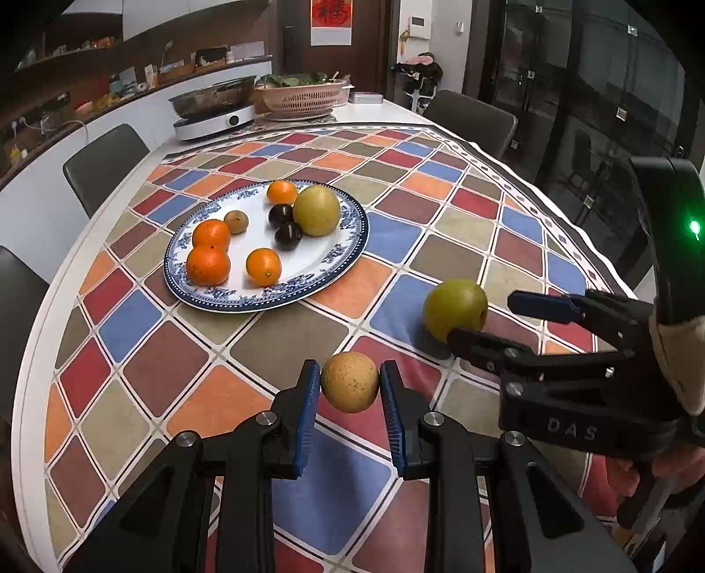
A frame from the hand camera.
Query: What's the camera depth reading for the spot at (x=494, y=205)? Measure in centimetres.
Result: 33.8
Query: What is the depth value of the spot at (x=391, y=165)? Measure in centimetres.
Result: 39.9
Query: Let me check the distance from the spot at (x=369, y=174) to the spot at (x=316, y=436). Measure in centimetres.
Result: 35.2
Query: Could you check which is nearer to the camera, the spot at (x=316, y=436) or the spot at (x=369, y=174)?
Result: spot at (x=316, y=436)
Query: Determine whether the spot at (x=445, y=195) is positioned at a distance of less than 70 centimetres from the camera. Answer yes or no.
Result: Yes
